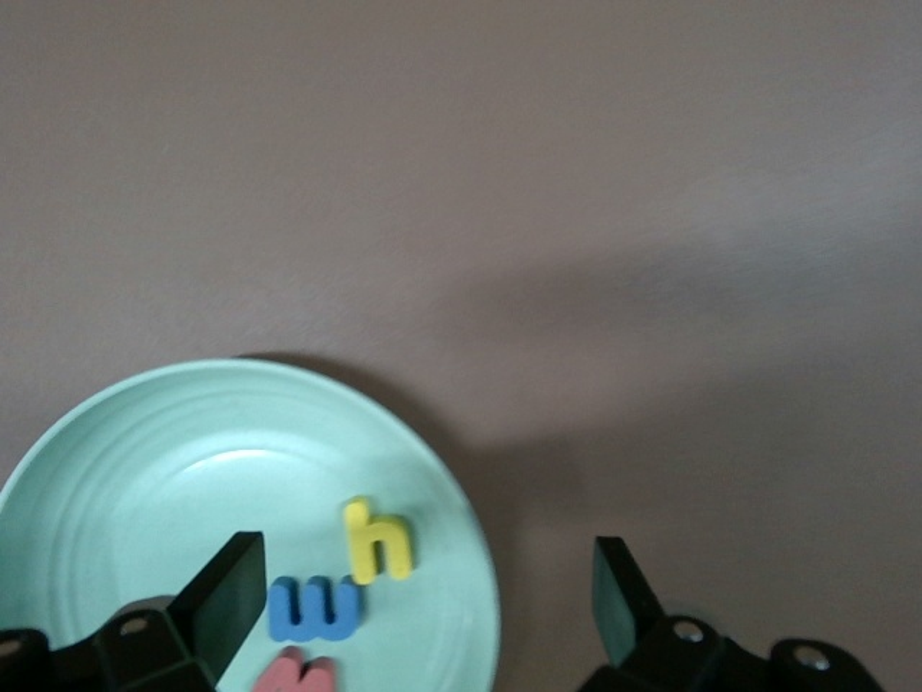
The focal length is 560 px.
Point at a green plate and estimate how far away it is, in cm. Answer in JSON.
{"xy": [188, 454], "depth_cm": 23.0}
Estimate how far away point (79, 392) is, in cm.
23.4
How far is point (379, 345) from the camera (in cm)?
23.1
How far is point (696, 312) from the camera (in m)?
0.228
